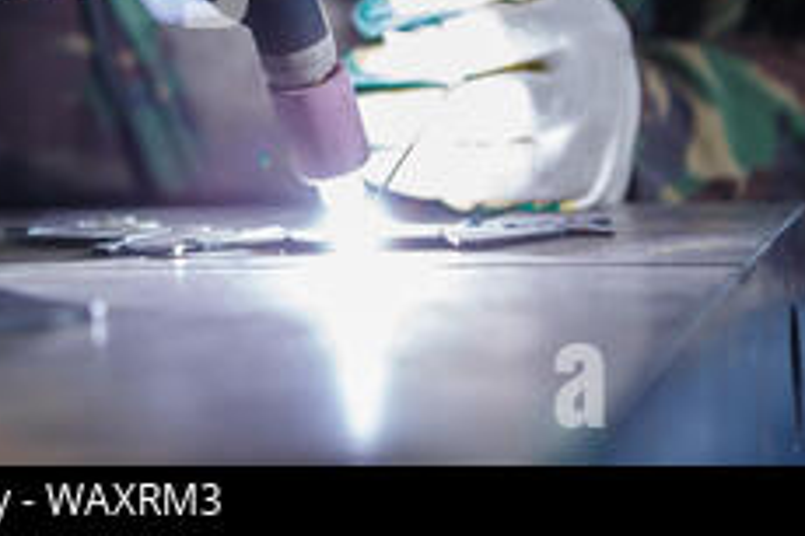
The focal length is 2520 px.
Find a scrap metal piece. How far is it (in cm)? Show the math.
Pixel: (299, 236)
Endpoints: (12, 236), (607, 229)
Span in pixels = √((607 - 12)² + (236 - 229)²) = 595 px
Real span ≈ 19.4 cm
Distance from the camera = focal length × real span / span in pixels = 2520 × 19.4 / 595 = 82.2 cm
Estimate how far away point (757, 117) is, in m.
1.107
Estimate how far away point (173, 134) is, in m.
1.230
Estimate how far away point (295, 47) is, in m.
0.805
